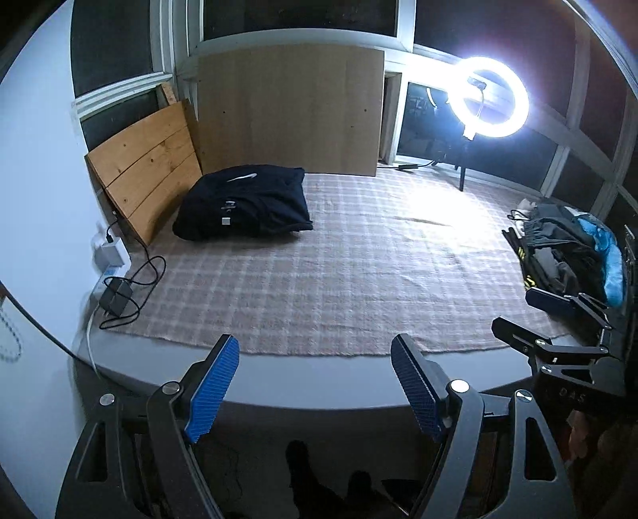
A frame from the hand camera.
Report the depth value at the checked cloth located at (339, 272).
~42.9 cm.

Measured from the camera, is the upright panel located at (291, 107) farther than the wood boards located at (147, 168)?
Yes.

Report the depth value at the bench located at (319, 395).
~28.8 cm.

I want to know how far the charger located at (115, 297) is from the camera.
~34.7 cm.

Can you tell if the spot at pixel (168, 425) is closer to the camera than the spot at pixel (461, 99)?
Yes.

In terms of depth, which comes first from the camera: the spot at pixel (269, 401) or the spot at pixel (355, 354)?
The spot at pixel (269, 401).

